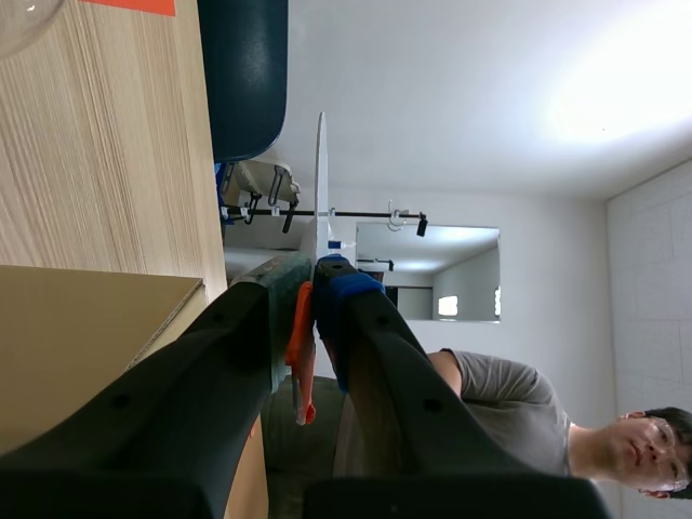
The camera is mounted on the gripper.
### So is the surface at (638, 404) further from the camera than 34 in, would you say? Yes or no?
Yes

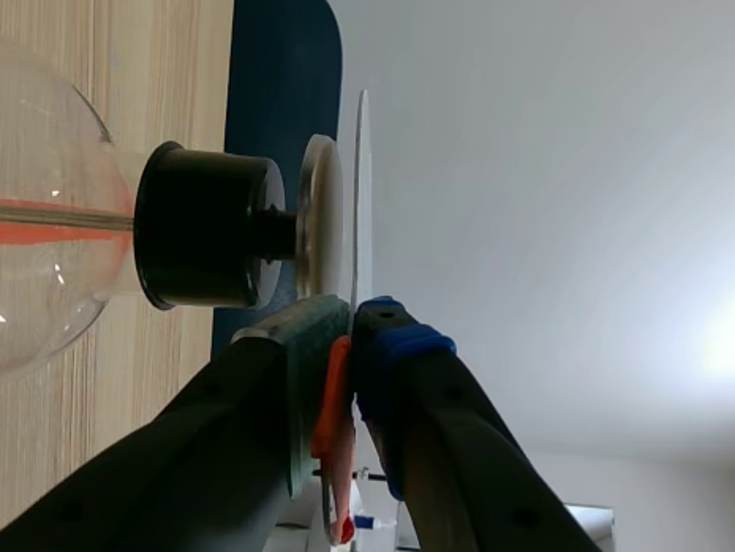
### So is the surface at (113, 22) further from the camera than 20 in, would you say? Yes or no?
No

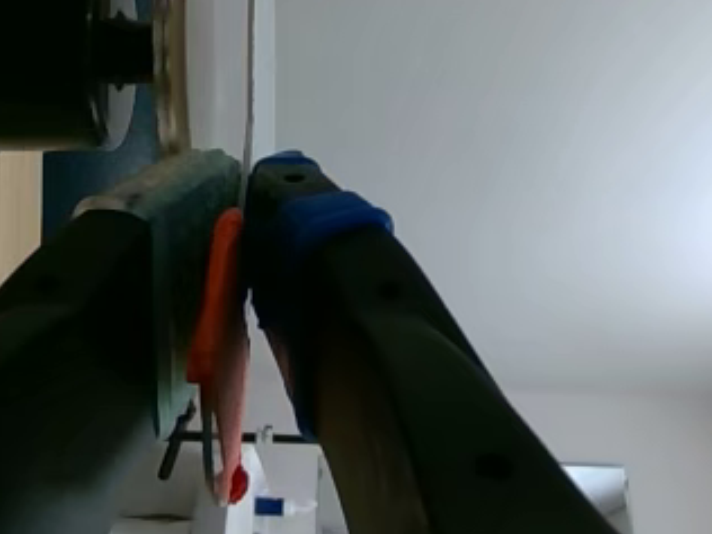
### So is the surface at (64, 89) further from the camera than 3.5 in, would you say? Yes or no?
Yes

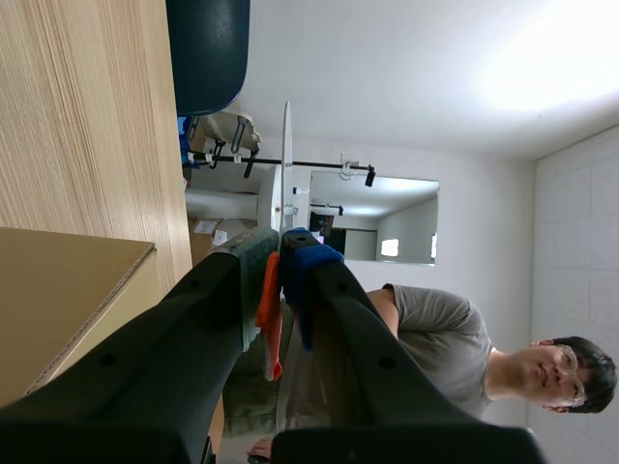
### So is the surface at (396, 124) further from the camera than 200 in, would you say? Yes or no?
No

